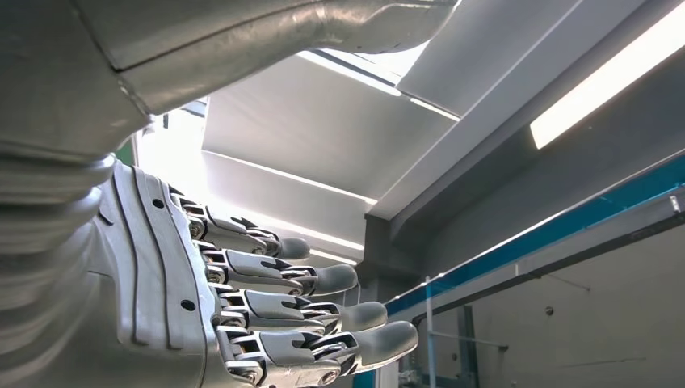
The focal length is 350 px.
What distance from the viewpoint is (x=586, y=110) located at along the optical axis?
1.69 m
